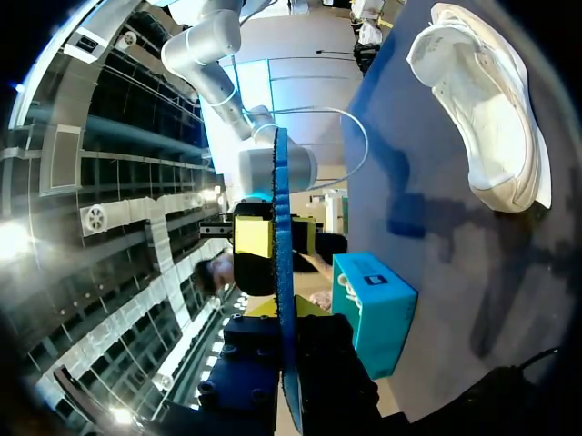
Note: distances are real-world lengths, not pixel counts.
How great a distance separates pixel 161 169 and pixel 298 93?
4.773 meters

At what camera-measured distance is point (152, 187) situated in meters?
4.290

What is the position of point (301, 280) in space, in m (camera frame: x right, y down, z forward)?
(0.173, 0.830, 2.669)

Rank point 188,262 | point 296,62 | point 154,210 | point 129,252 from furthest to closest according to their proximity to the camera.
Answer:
point 188,262 > point 154,210 > point 129,252 > point 296,62

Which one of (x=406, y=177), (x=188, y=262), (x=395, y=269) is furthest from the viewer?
(x=188, y=262)

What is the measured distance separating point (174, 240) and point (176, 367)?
3.942 metres

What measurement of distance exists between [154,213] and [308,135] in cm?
451.6

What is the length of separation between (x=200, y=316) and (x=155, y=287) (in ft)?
7.135

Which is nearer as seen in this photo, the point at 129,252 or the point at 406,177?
the point at 406,177

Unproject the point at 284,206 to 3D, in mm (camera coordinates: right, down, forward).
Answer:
(-2, -7, 86)

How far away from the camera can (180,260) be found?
509.0cm

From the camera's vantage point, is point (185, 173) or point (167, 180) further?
point (185, 173)

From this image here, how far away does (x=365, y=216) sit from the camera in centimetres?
71.6

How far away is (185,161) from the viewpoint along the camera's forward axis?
18.985ft

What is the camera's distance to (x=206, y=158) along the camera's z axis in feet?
21.096

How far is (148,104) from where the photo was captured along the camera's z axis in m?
3.577

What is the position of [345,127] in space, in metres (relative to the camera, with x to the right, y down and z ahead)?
(0.284, -0.483, 0.867)

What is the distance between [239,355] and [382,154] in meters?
0.593

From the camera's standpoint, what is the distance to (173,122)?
4.717 metres

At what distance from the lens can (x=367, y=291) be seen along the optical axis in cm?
39.4

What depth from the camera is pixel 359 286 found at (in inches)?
16.65

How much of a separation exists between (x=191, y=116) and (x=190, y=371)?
8382 mm

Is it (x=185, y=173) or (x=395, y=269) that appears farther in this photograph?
(x=185, y=173)
